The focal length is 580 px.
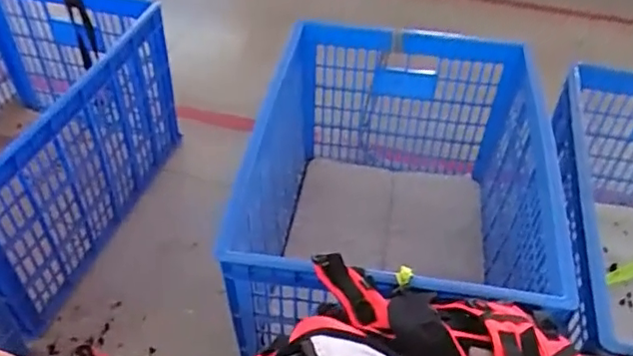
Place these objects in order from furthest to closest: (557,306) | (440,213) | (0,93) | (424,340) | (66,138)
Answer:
1. (0,93)
2. (440,213)
3. (66,138)
4. (557,306)
5. (424,340)

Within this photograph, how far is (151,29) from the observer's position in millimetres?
1480

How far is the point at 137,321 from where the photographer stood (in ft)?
4.492

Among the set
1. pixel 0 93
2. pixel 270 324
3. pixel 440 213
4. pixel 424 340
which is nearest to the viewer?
pixel 424 340

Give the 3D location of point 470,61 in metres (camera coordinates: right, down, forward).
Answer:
(0.391, -0.296, 1.471)

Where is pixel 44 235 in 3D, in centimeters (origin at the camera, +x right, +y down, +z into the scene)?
(-60.6, 12.9, 129.5)

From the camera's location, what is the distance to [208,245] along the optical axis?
156.7 cm

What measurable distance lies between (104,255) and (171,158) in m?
0.464

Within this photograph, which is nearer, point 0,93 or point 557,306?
point 557,306

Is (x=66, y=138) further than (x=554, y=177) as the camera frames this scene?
Yes

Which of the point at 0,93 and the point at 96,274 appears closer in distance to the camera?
the point at 96,274

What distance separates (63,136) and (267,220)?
1.678ft

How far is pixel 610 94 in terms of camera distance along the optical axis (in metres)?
1.413

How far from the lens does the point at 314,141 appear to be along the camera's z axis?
1.754m

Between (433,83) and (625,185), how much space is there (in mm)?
601

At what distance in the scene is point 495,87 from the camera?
151.2cm

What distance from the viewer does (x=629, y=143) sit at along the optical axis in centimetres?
148.1

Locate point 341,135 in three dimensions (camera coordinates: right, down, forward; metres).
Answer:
(0.075, -0.126, 1.714)

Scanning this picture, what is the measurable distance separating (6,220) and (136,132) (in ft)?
1.881

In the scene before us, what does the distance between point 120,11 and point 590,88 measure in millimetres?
1205

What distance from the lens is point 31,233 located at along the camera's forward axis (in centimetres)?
124.9

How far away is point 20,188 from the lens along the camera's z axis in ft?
3.942

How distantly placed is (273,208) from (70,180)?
464 millimetres
